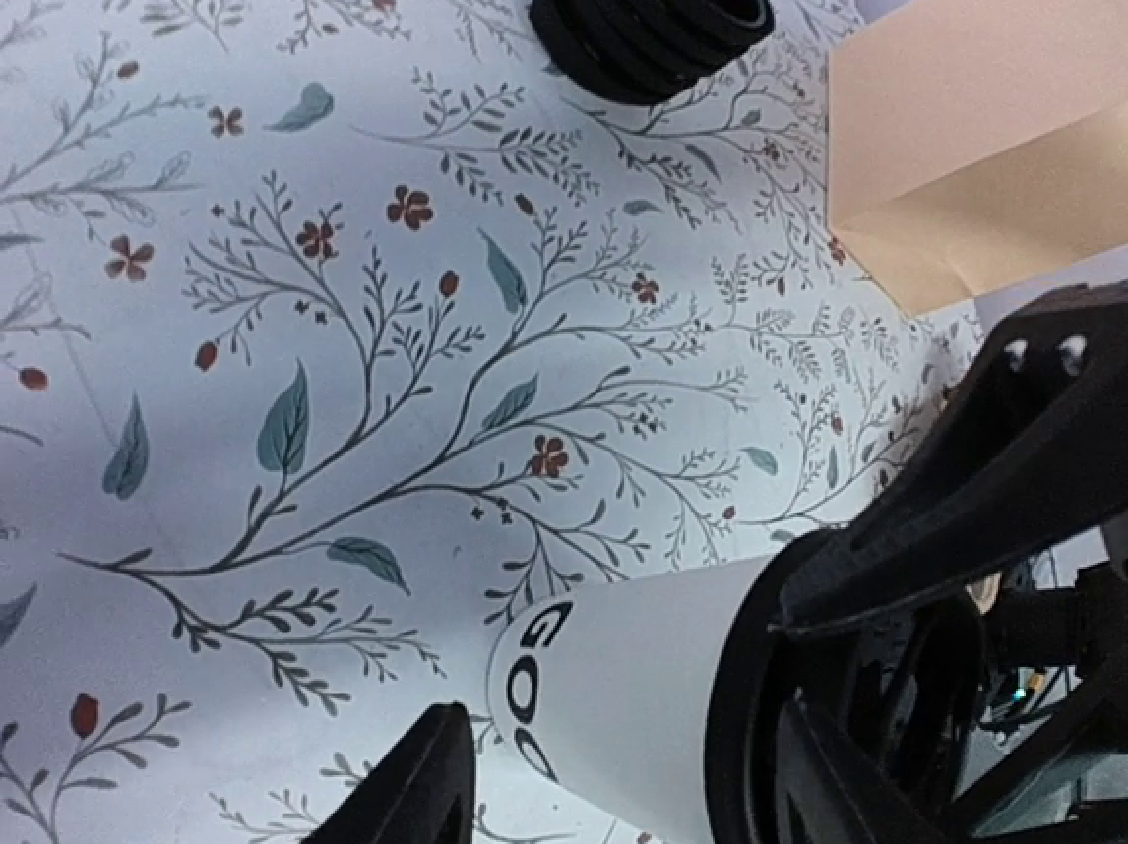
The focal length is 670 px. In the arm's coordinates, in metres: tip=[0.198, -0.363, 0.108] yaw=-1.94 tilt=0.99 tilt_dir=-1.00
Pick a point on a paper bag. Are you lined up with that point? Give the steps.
Paper bag: pixel (1044, 113)
Going straight down, the gripper lands at: (375, 666)
Gap right in the image ≈ 0.253 m
Gap up in the image ≈ 0.253 m
Image right, in the arm's axes = (cos(yaw), sin(yaw)) = (cos(-1.94), sin(-1.94)) = (-0.361, -0.933)
Image up, in the arm's axes = (-sin(yaw), cos(yaw)) = (0.933, -0.361)
Move = gap right × image right + gap up × image up = 0.253 × (-0.361, -0.933) + 0.253 × (0.933, -0.361) = (0.145, -0.327) m
Target = tip + move = (0.198, -0.363) + (0.145, -0.327) = (0.343, -0.690) m
Length of the move = √(0.145² + (-0.327)²) = 0.358 m
Lined up (within 0.02 m)? 0.358 ≥ 0.02, so no
